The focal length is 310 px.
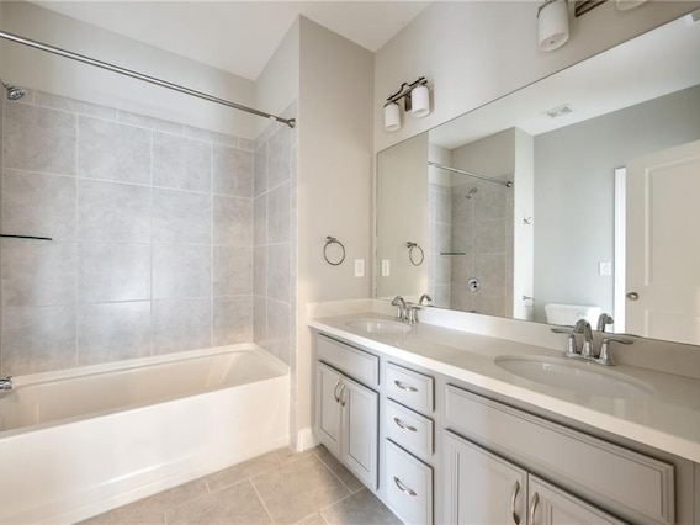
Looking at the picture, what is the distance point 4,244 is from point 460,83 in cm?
270

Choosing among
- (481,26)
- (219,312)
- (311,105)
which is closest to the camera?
(481,26)

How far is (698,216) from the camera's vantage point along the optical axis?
1008 mm

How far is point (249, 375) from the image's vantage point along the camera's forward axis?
2.27m

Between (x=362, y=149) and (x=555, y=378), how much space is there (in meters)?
1.72

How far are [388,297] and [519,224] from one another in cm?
95

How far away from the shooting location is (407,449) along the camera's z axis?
1.32 metres

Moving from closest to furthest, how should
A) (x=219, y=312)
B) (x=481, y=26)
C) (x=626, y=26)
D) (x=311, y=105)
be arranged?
(x=626, y=26) < (x=481, y=26) < (x=311, y=105) < (x=219, y=312)

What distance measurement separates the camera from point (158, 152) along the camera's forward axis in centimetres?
217

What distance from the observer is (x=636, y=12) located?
1.14 m

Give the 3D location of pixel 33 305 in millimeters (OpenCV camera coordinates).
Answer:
(-1886, 252, 1779)

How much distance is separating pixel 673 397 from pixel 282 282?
1820 millimetres

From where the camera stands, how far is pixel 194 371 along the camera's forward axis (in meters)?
2.27

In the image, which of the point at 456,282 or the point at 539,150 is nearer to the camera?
the point at 539,150

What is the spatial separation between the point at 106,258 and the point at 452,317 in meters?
2.20

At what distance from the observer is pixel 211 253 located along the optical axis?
7.86 ft

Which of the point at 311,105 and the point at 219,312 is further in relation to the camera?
the point at 219,312

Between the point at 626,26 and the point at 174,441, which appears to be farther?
the point at 174,441

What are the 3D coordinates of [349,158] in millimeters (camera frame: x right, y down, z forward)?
(-13, -711, 2132)

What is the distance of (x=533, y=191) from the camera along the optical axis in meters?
1.42

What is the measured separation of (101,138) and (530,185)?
2.52 meters

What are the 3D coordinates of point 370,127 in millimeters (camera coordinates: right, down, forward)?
(136, -966, 2242)

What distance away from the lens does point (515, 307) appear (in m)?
1.47
